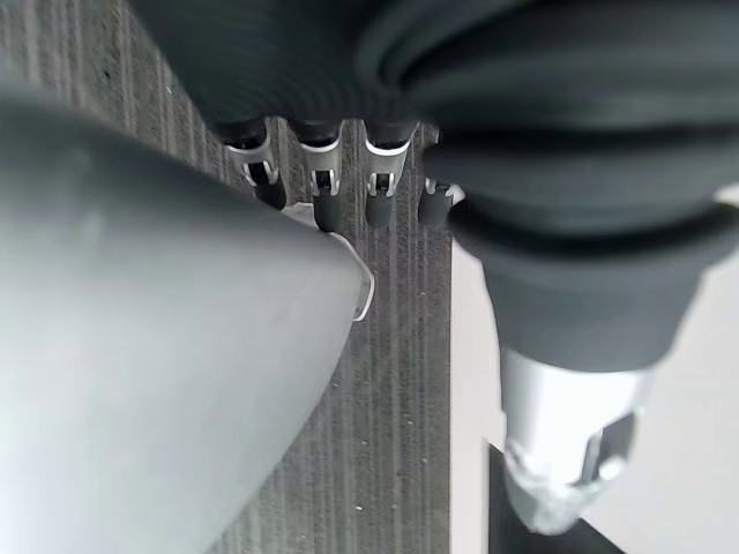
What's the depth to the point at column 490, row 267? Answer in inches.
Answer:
2.6 in
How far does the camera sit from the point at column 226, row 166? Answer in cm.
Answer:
50.3 cm
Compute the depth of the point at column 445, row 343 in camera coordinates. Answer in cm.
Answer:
55.6 cm
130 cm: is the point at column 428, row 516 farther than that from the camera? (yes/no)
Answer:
no
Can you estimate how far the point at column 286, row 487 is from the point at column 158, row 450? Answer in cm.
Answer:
53.7 cm
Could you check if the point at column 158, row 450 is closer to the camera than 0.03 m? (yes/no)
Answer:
no
